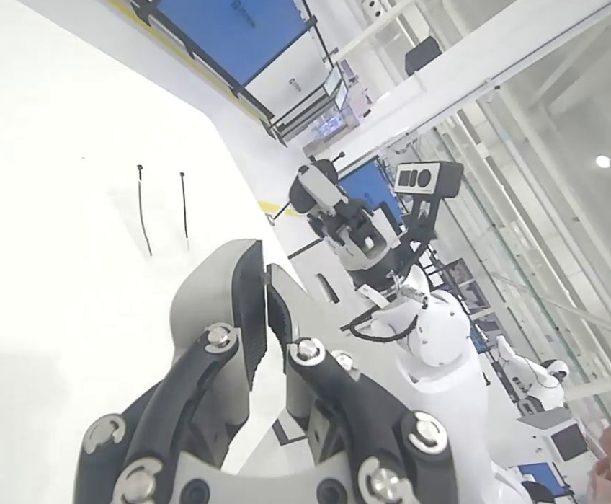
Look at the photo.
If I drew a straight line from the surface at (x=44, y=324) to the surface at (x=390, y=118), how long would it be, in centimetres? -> 335.7 cm
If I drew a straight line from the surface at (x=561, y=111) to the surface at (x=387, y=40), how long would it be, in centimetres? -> 195.0 cm
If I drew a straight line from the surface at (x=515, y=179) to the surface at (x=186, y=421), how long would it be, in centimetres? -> 486.4 cm
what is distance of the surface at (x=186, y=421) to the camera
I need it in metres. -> 0.068 m
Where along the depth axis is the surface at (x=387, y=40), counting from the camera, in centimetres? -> 393.6 cm
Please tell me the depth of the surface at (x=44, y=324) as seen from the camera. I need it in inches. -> 7.9 in
